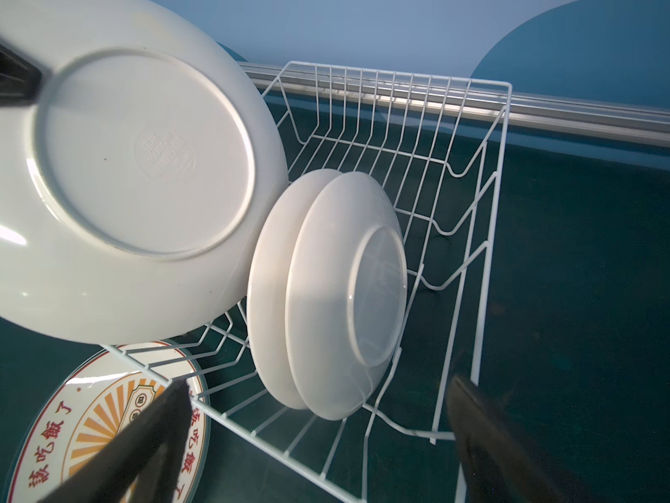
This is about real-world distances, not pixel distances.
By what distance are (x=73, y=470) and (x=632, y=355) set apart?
0.562 m

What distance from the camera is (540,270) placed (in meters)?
0.362

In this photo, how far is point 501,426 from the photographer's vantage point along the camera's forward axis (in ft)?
0.249

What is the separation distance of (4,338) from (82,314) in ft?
1.310

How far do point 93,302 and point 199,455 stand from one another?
0.201m

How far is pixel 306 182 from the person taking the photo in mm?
220

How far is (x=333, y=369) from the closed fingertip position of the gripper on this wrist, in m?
0.115

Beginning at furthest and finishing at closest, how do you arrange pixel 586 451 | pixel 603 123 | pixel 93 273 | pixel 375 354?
pixel 603 123, pixel 586 451, pixel 375 354, pixel 93 273

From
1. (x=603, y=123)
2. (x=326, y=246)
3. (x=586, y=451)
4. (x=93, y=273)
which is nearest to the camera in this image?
(x=93, y=273)

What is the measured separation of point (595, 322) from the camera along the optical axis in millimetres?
330

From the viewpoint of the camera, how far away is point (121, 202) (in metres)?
0.136

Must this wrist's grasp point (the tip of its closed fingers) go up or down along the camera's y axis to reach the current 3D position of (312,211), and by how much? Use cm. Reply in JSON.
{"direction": "up", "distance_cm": 7.1}

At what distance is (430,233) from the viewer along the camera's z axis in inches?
15.53

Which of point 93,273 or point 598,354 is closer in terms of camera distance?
point 93,273

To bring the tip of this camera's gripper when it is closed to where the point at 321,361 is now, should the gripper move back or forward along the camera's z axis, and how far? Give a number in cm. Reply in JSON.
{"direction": "forward", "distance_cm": 10.0}

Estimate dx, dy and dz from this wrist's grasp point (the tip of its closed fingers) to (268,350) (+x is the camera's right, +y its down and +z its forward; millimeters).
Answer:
(-37, 18, 93)

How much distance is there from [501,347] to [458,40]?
1.283 feet

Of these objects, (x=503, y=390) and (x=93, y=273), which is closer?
(x=93, y=273)

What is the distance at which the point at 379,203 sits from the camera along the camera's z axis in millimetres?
252

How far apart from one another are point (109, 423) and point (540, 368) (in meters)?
0.446

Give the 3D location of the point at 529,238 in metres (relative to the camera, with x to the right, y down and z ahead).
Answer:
(0.248, -0.018, 0.385)

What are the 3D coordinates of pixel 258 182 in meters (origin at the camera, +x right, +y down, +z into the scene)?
(-0.054, -0.046, 0.190)

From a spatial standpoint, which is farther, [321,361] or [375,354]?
[375,354]

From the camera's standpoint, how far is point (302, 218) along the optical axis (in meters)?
0.202

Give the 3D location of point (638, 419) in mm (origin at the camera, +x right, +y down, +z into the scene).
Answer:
(270, 140, 288)

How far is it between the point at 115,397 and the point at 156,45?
13.05 inches

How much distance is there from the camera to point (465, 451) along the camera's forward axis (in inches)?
3.61
